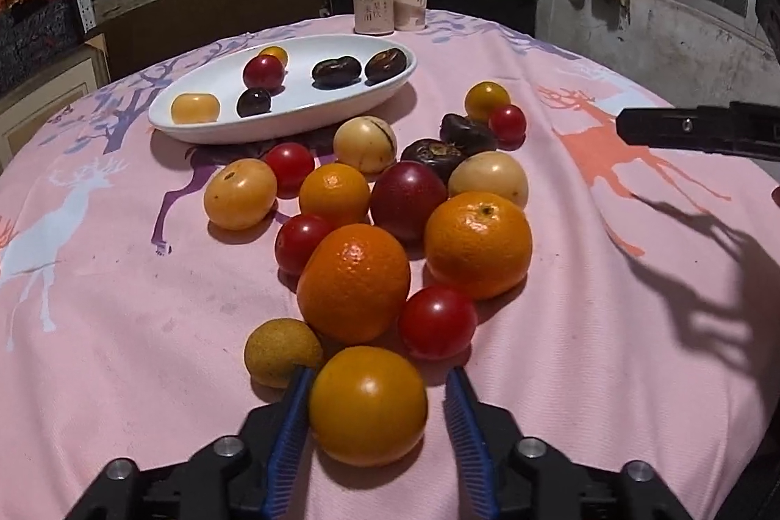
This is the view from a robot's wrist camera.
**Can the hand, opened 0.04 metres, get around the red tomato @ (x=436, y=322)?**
yes

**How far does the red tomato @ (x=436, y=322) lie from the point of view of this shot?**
12.7 centimetres

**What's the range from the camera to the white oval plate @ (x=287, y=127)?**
23.4 centimetres

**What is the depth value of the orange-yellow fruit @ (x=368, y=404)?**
9.7 centimetres

